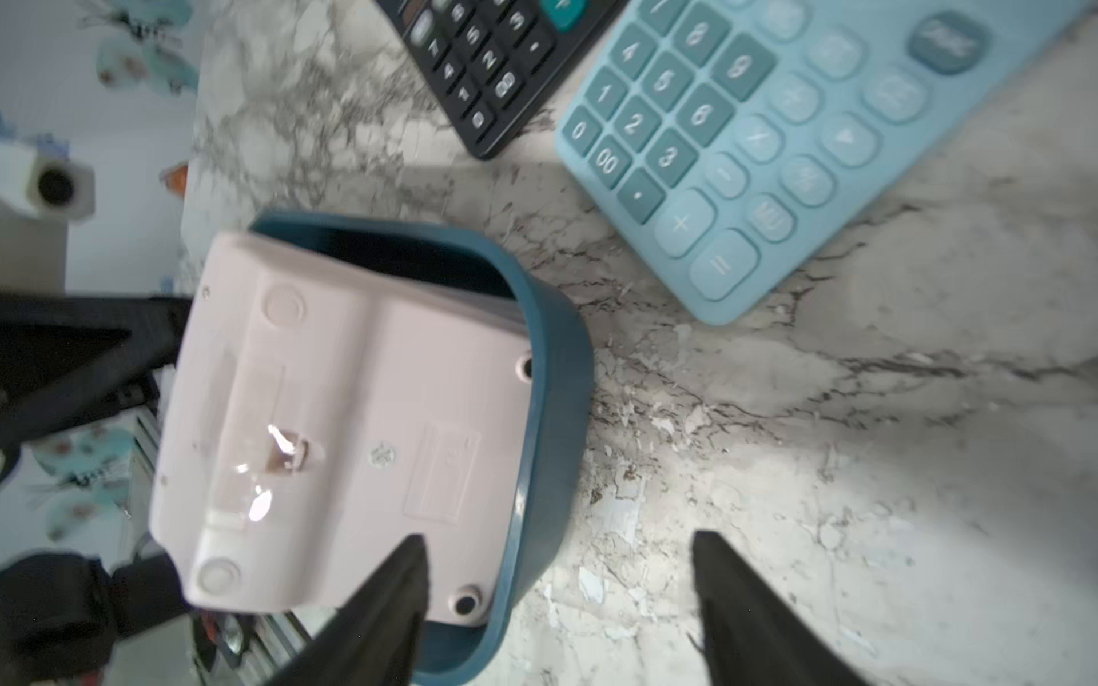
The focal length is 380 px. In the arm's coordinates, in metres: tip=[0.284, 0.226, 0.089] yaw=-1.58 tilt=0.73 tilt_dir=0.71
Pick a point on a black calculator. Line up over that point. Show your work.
Black calculator: at (497, 51)
Where the gripper would land: (652, 478)
Error right in the picture ≈ -0.071 m
Error up in the picture ≈ 0.195 m
Picture right, in the arm's axes = (cos(yaw), sin(yaw)) = (cos(-1.58), sin(-1.58)) = (-0.009, -1.000)
Picture up, in the arm's axes = (-sin(yaw), cos(yaw)) = (1.000, -0.009)
Move = error right * picture right + error up * picture up = -0.071 * (-0.009, -1.000) + 0.195 * (1.000, -0.009) = (0.196, 0.069) m
Goal = tip + move = (0.284, 0.226) + (0.196, 0.069) = (0.480, 0.295) m
Distance to move = sqrt(0.196^2 + 0.069^2) = 0.208 m
Lined up already (within 0.02 m)? 0.208 >= 0.02, so no
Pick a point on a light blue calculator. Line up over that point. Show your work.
Light blue calculator: at (749, 115)
Where the gripper would land: (652, 478)
Error right in the picture ≈ 0.042 m
Error up in the picture ≈ 0.126 m
Picture right, in the arm's axes = (cos(yaw), sin(yaw)) = (cos(-1.58), sin(-1.58)) = (-0.009, -1.000)
Picture up, in the arm's axes = (-sin(yaw), cos(yaw)) = (1.000, -0.009)
Move = error right * picture right + error up * picture up = 0.042 * (-0.009, -1.000) + 0.126 * (1.000, -0.009) = (0.126, -0.043) m
Goal = tip + move = (0.284, 0.226) + (0.126, -0.043) = (0.410, 0.183) m
Distance to move = sqrt(0.126^2 + (-0.043)^2) = 0.133 m
Lined up already (within 0.02 m)? 0.133 >= 0.02, so no
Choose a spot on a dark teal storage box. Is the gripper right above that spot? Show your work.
Dark teal storage box: at (539, 525)
Where the gripper would land: (652, 478)
Error right in the picture ≈ -0.030 m
Error up in the picture ≈ -0.010 m
Picture right, in the arm's axes = (cos(yaw), sin(yaw)) = (cos(-1.58), sin(-1.58)) = (-0.009, -1.000)
Picture up, in the arm's axes = (-sin(yaw), cos(yaw)) = (1.000, -0.009)
Move = error right * picture right + error up * picture up = -0.030 * (-0.009, -1.000) + (-0.010) * (1.000, -0.009) = (-0.010, 0.030) m
Goal = tip + move = (0.284, 0.226) + (-0.010, 0.030) = (0.274, 0.256) m
Distance to move = sqrt((-0.010)^2 + 0.030^2) = 0.032 m
Lined up (within 0.02 m)? 0.032 >= 0.02, so no
